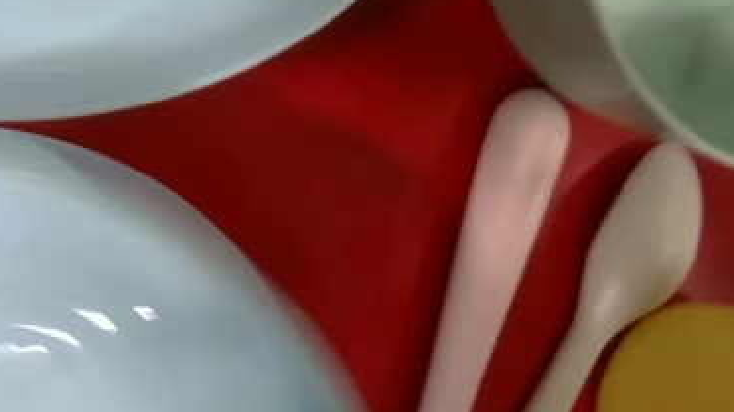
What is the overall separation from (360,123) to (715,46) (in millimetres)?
101

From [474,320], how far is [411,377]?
0.070 ft

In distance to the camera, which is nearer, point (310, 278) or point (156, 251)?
point (156, 251)

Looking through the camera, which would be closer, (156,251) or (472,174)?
(156,251)

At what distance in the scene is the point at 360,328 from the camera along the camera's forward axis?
15.1 cm

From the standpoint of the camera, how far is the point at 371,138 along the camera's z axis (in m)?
0.15

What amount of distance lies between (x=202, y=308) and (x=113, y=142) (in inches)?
1.47

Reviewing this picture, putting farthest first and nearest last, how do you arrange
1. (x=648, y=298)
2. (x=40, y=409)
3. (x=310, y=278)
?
(x=648, y=298)
(x=310, y=278)
(x=40, y=409)

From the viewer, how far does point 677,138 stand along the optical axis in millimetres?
130

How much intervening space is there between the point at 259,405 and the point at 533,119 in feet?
0.30

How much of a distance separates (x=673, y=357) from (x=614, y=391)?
0.77 inches

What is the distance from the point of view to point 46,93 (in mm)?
118

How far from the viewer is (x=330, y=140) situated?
0.470 ft

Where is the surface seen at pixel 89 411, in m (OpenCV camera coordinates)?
(-0.053, 0.039, 0.119)

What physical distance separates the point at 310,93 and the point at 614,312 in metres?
0.10

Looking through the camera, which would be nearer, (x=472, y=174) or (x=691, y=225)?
(x=472, y=174)

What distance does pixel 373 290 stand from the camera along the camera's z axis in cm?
15.1

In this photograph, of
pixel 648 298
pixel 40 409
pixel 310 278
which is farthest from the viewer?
pixel 648 298

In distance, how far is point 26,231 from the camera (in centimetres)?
11.0

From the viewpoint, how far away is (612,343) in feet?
0.59

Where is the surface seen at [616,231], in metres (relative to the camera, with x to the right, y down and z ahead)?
(0.067, 0.007, 0.170)

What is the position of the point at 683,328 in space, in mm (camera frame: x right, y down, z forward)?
(85, 33, 169)

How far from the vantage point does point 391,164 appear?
0.15 meters
